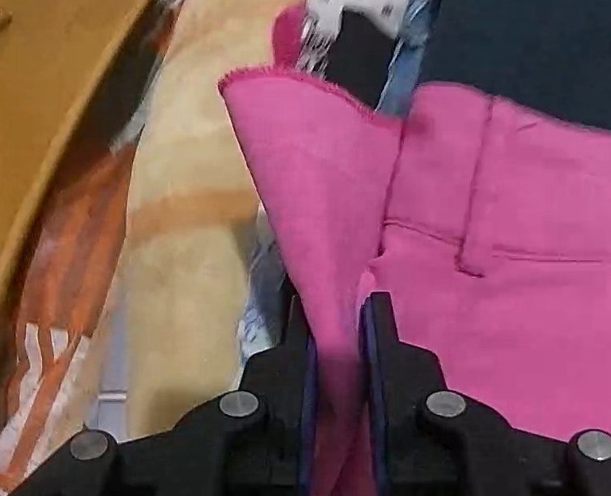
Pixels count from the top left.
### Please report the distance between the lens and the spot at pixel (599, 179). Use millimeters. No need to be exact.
131 mm

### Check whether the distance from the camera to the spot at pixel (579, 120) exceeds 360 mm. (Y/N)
N

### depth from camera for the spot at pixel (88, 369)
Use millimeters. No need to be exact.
253 mm

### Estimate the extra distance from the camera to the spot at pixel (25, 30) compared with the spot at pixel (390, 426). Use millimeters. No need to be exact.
261 mm

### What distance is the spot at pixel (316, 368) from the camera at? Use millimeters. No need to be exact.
100 mm

